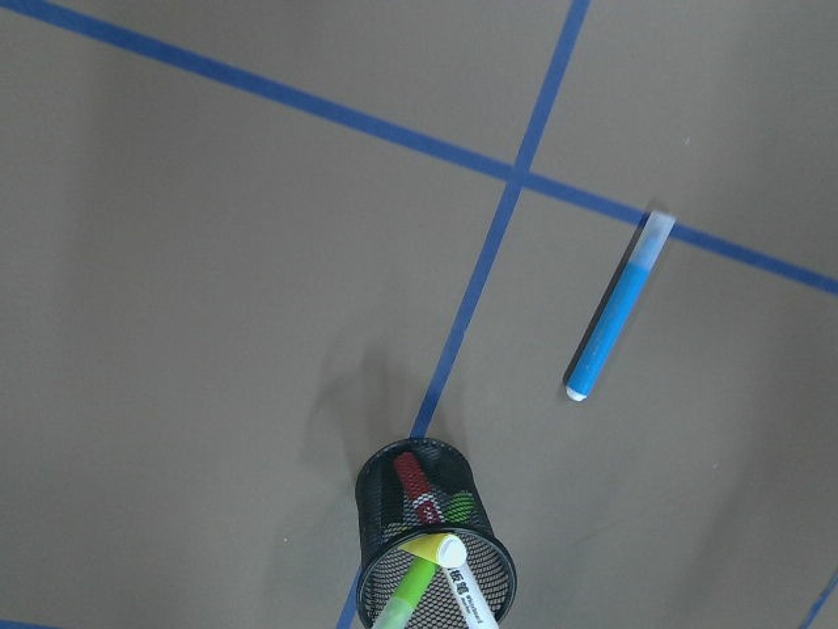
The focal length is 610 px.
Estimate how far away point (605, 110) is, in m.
0.356
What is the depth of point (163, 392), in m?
0.376
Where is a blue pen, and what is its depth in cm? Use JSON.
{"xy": [659, 226], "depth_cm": 37.5}
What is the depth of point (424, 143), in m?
0.348
